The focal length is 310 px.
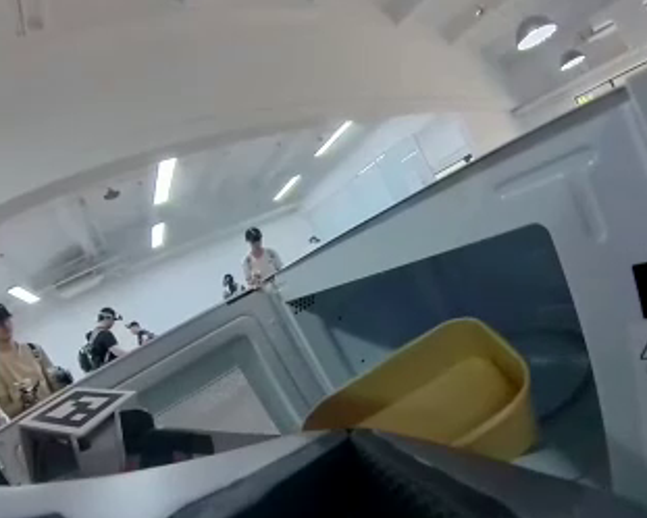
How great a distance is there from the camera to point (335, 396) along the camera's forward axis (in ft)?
0.816

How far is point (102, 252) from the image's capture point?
502.5 centimetres

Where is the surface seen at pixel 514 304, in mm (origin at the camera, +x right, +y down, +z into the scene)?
(273, 64, 398)

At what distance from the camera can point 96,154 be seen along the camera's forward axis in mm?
1730

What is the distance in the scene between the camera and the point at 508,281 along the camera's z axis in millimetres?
395

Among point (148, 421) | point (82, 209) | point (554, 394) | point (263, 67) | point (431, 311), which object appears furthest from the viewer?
point (82, 209)

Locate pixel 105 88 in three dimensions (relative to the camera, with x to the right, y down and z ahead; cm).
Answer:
(-151.1, -117.3, 182.1)

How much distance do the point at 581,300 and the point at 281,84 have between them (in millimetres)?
3007

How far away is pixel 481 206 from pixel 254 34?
329.5 centimetres

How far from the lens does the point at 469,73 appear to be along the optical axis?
4.633 meters

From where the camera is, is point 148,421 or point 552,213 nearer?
point 552,213

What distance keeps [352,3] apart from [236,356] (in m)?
4.583

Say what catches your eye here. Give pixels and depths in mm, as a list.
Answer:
- container (442, 387): 232 mm

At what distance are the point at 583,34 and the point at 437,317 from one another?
250.37 inches

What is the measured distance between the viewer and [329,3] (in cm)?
323.1

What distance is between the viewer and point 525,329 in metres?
0.348

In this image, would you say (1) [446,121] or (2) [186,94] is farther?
(1) [446,121]

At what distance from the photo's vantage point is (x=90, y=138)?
1.726 m
